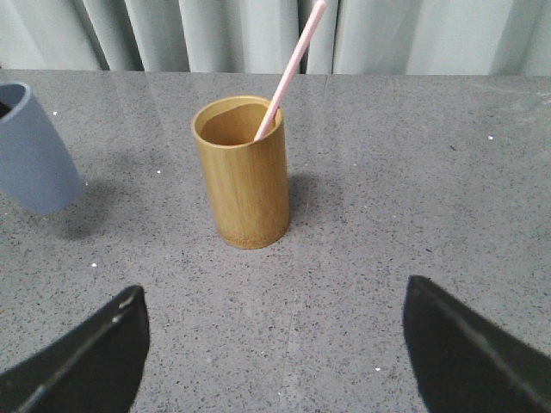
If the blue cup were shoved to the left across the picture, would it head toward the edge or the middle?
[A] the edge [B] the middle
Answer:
A
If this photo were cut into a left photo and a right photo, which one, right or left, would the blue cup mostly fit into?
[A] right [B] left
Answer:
B
